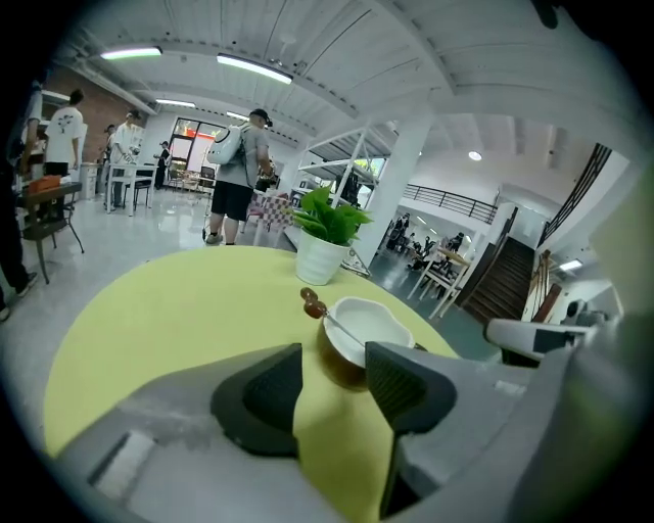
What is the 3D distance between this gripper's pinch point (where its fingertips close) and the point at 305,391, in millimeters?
79

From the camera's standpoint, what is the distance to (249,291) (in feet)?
0.731

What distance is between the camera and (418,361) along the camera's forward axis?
0.062 metres

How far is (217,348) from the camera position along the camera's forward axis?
0.415ft

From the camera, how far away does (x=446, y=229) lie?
488.5 centimetres

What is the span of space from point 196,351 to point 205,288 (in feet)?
0.339

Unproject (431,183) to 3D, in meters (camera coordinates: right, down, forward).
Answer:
(3.954, -3.197, 4.976)

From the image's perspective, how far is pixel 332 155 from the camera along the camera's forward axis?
2411mm

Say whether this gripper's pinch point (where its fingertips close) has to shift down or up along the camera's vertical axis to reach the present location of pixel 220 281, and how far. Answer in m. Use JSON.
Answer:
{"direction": "up", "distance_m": 0.027}

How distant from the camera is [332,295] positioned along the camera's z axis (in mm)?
304

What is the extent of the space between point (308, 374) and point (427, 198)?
6782 millimetres

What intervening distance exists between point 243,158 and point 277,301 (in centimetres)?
165.0

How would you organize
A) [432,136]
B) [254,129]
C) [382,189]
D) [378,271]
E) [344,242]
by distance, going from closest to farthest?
[344,242]
[254,129]
[382,189]
[378,271]
[432,136]

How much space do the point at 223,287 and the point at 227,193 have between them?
1.673 meters

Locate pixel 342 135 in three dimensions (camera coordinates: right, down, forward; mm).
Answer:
(158, -1657, 1621)

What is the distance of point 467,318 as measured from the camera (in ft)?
6.152

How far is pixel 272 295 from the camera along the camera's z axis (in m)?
0.236

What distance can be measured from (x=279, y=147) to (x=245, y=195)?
389.9 centimetres

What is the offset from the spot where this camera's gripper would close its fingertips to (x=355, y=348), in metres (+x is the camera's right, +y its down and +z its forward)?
(0.013, 0.019, 0.012)

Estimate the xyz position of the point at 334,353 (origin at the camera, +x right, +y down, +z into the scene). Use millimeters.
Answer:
(4, 75, 120)

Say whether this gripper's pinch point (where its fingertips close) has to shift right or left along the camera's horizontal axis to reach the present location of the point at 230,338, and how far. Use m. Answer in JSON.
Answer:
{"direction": "left", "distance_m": 0.119}

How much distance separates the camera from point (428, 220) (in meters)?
5.291

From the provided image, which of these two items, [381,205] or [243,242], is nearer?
[381,205]

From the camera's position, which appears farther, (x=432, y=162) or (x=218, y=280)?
(x=432, y=162)

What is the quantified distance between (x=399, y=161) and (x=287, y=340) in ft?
6.454

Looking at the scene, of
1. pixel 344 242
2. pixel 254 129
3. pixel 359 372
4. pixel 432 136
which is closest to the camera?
pixel 359 372
